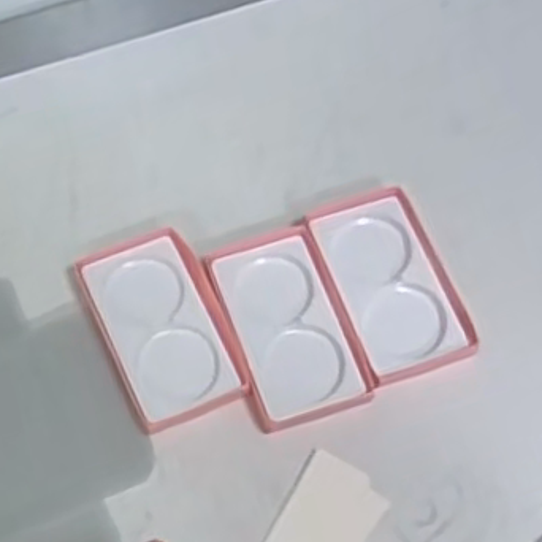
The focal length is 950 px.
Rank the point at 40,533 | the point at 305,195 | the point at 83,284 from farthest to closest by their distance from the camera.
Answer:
1. the point at 305,195
2. the point at 83,284
3. the point at 40,533

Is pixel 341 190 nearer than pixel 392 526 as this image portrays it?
No

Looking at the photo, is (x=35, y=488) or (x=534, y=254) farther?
(x=534, y=254)

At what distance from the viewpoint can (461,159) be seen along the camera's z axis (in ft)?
2.616

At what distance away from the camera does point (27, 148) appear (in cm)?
77.1

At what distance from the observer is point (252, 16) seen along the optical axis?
2.710 ft

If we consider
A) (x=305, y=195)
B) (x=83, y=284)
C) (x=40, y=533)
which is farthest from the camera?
(x=305, y=195)

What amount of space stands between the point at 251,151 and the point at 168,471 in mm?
271

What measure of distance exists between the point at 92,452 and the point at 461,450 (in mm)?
265

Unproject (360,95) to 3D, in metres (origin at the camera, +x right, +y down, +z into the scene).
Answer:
(0.071, -0.141, 0.816)

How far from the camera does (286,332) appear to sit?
27.91 inches

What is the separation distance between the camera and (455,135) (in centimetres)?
80.9

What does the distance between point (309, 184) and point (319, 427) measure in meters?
0.206

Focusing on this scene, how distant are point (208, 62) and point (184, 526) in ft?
1.246

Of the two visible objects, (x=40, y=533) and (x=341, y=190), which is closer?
(x=40, y=533)

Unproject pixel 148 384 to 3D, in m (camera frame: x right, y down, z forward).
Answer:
(-0.090, 0.083, 0.683)

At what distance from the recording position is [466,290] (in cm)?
73.5

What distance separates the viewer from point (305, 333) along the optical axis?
70.9 cm

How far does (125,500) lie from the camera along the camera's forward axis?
65.2 centimetres

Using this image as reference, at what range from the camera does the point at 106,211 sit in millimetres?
751

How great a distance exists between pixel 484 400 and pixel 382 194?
17.8 centimetres

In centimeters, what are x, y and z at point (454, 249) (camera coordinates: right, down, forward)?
(13.7, -1.4, 75.0)

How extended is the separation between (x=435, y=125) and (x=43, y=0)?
369 millimetres
